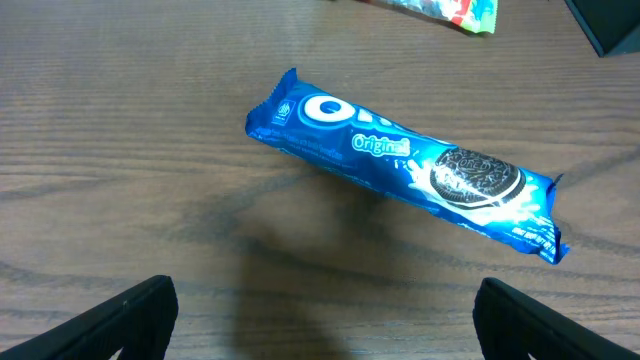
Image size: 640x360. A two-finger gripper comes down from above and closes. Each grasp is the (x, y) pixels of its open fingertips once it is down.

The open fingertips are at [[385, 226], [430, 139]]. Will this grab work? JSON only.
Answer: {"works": true}

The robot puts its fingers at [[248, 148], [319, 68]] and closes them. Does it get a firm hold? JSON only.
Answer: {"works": false, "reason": "off_balance"}

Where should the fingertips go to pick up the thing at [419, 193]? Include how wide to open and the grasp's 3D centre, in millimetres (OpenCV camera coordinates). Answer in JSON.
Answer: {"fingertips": [[349, 220], [419, 126]], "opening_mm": 79, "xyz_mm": [40, -6, 203]}

